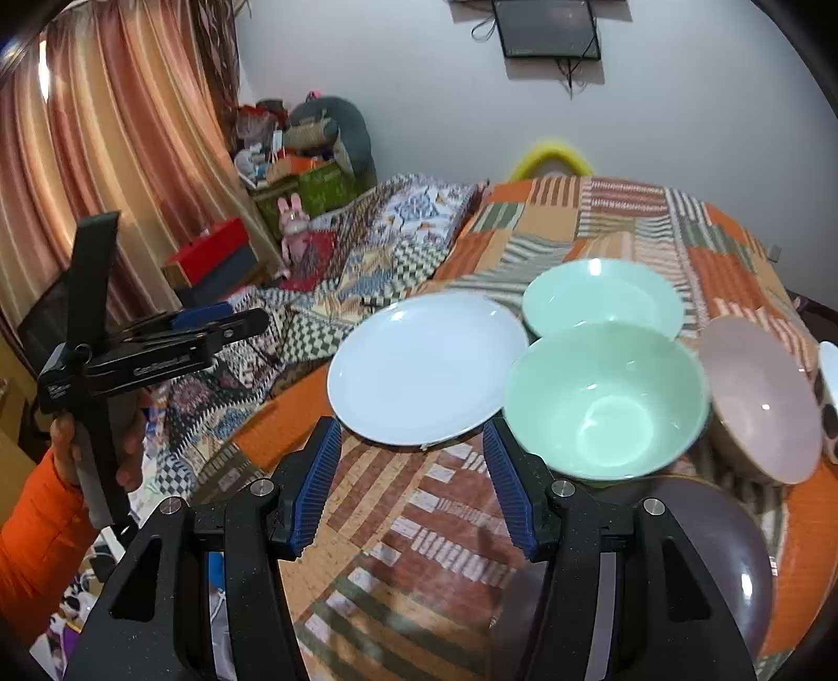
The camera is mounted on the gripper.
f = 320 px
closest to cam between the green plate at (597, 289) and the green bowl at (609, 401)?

the green bowl

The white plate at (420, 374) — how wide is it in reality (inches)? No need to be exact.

8 inches

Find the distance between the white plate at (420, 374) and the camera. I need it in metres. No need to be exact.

0.31 metres

